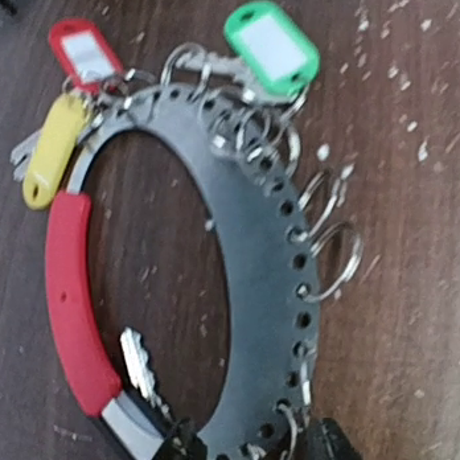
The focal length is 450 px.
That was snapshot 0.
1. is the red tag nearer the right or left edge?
left
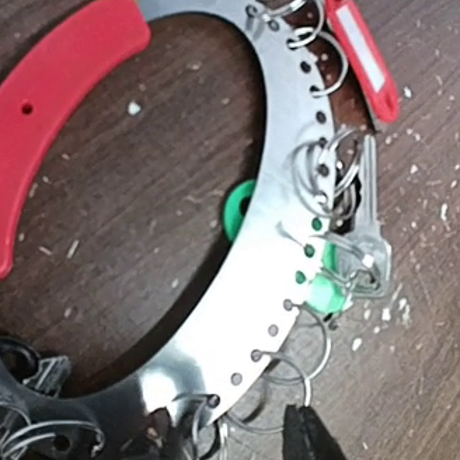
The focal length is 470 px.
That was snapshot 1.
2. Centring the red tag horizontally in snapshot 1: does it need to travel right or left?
left
